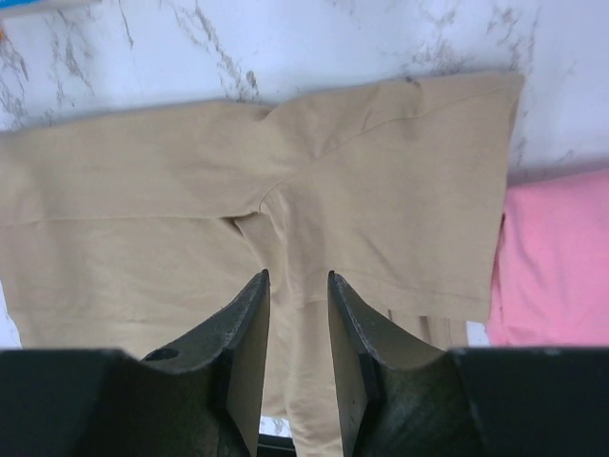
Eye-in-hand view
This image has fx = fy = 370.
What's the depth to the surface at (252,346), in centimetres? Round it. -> 10 cm.
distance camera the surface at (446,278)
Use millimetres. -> Around 298 mm.
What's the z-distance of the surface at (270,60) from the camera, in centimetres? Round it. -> Approximately 30 cm.
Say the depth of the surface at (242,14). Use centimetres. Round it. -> It's about 30 cm away.
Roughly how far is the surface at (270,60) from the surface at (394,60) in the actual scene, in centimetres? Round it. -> Close to 10 cm.
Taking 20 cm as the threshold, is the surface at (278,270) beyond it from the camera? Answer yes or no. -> Yes
